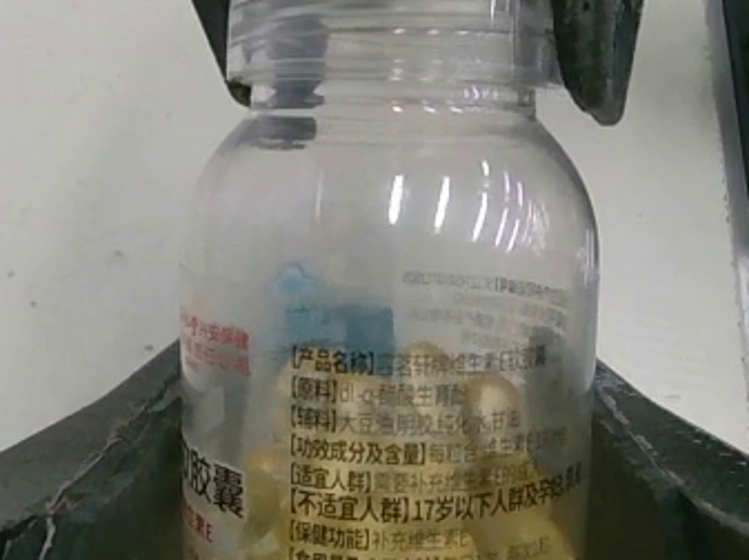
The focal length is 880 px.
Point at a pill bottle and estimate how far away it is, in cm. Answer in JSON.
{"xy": [392, 254], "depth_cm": 8.7}
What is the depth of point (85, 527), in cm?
7.5
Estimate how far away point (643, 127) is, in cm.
37.1
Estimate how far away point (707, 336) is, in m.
0.32
